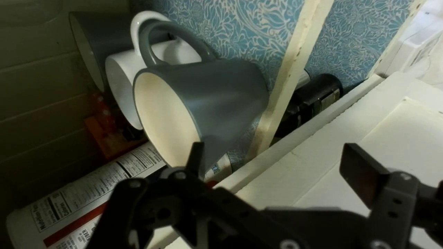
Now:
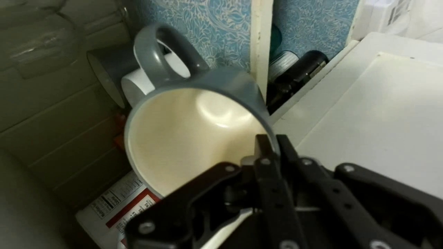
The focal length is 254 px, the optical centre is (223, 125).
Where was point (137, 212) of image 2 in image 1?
[89, 231]
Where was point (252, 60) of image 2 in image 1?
[280, 78]
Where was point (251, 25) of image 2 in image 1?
[292, 35]
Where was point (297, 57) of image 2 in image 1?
[309, 77]
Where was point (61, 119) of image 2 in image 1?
[21, 85]
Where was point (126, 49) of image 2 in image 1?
[120, 23]
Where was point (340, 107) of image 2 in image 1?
hidden
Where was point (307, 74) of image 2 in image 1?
[319, 99]
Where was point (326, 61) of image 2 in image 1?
[340, 89]
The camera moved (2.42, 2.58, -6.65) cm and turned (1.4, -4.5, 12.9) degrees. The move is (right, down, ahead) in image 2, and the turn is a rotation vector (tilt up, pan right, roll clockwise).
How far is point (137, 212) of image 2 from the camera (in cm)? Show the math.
Match in image 1: (89, 231)
Lens distortion: small
Corrected for the turn = (89, 231) rotated by (-1.4, 4.5, -12.9) degrees = (139, 259)
Shift in y = 259 - 212 = 47 px
Pixels from centre = 259 - 125 = 134 px
Depth = (focal length × move down - pixels from centre × move ahead) / shift = (254 × 2.58 - 134 × (-6.65)) / 47 = (655.32 - (-891.1)) / 47 = 1546.42 / 47 = 32.9 cm
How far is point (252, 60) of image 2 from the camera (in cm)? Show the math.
Match in image 1: (280, 78)
Lens distortion: small
Corrected for the turn = (280, 78) rotated by (-1.4, 4.5, -12.9) degrees = (289, 70)
Shift in x = 289 - 252 = 37 px
Pixels from centre = 289 - 223 = 66 px
Depth = (focal length × move right - pixels from centre × move ahead) / shift = (254 × 2.42 - 66 × (-6.65)) / 37 = (614.68 - (-438.9)) / 37 = 1053.58 / 37 = 28.5 cm
